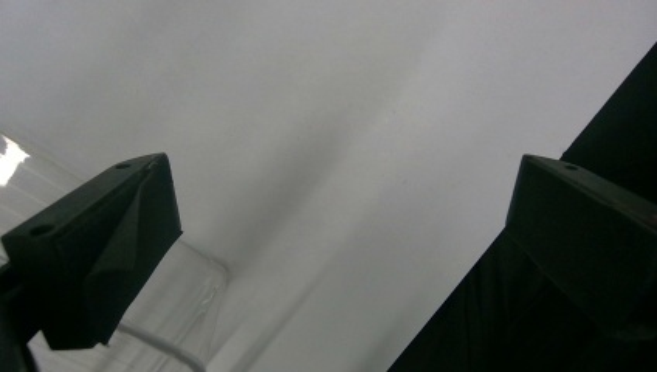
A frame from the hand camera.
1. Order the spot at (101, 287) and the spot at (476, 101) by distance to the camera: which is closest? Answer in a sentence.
Of the spot at (101, 287) and the spot at (476, 101), the camera is closer to the spot at (101, 287).
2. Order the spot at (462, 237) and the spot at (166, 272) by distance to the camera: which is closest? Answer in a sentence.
Of the spot at (462, 237) and the spot at (166, 272), the camera is closer to the spot at (166, 272).
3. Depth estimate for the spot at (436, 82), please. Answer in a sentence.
The image puts the spot at (436, 82) at a depth of 0.177 m.
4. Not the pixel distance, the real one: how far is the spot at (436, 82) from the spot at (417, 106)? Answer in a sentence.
The distance separating the spot at (436, 82) and the spot at (417, 106) is roughly 0.016 m.
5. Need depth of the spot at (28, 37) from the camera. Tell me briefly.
The depth of the spot at (28, 37) is 0.140 m.
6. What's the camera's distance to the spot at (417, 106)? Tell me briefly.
The depth at the spot at (417, 106) is 0.178 m.
